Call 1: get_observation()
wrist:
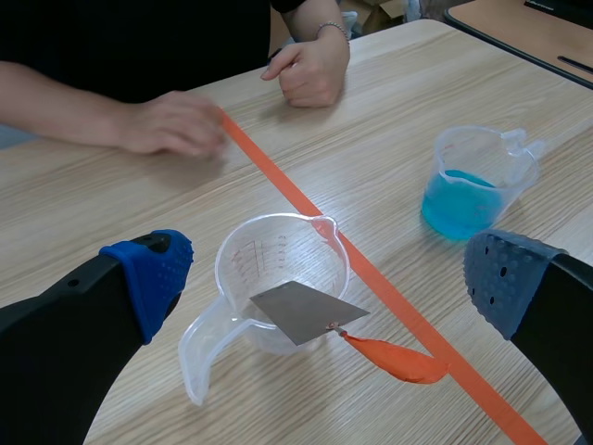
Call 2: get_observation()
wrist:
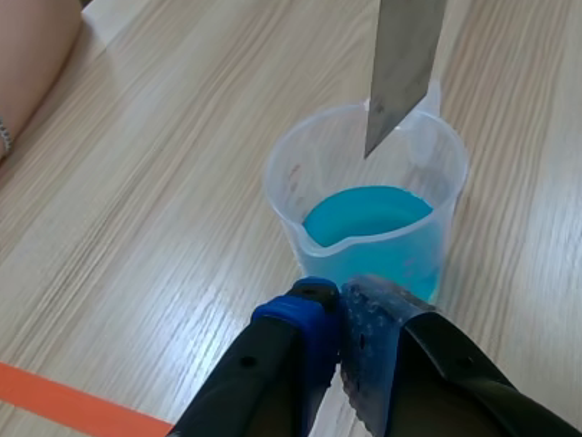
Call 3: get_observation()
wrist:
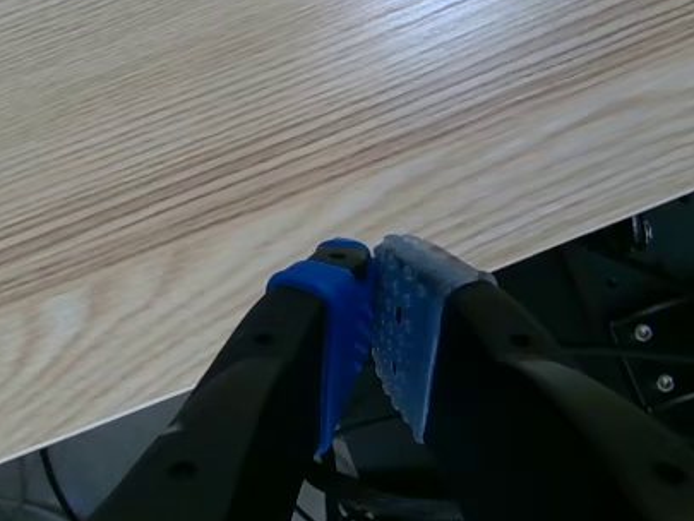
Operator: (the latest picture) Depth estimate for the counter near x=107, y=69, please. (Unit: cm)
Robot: about 17.6 cm
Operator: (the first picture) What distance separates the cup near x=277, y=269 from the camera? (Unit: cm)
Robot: about 33.2 cm
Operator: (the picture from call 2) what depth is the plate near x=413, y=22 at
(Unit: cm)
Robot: about 19.1 cm
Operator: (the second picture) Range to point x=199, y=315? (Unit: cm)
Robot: about 32.9 cm
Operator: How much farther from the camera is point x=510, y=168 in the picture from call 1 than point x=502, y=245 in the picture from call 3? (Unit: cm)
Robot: 18.6 cm
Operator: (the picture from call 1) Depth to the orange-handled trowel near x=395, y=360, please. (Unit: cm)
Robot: about 14.2 cm
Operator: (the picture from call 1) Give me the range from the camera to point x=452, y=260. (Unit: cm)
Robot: about 36.6 cm
